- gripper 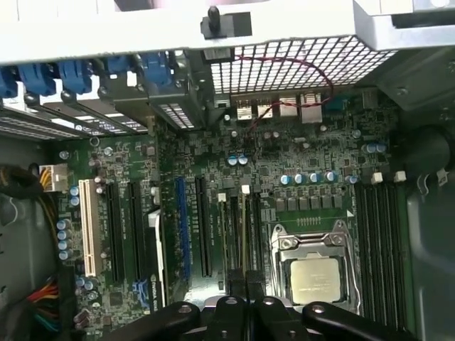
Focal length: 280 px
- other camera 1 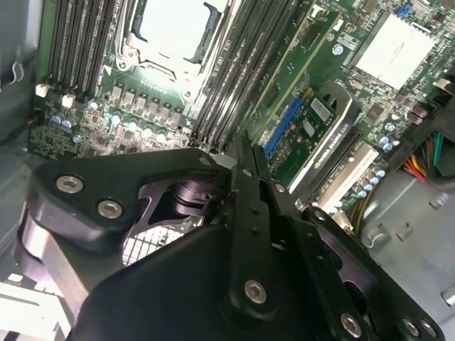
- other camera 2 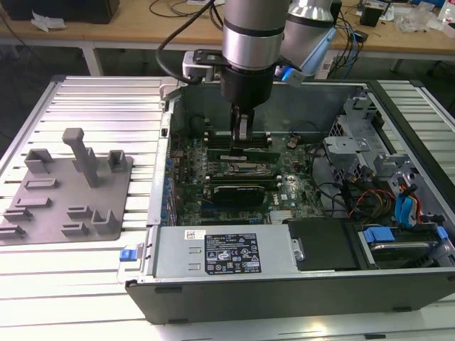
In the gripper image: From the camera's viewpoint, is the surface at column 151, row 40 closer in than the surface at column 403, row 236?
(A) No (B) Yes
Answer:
B
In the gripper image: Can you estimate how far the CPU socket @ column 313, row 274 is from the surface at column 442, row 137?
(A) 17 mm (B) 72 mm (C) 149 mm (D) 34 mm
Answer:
C
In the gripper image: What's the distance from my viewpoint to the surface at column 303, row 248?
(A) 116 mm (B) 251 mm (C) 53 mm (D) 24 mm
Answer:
B
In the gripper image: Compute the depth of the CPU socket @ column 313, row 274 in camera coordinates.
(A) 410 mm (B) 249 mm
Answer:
B
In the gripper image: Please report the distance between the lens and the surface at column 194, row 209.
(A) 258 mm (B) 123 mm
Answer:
A
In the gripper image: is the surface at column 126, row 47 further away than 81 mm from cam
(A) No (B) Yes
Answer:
B
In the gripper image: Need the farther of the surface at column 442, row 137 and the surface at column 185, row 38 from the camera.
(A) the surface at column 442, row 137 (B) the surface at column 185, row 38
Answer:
A
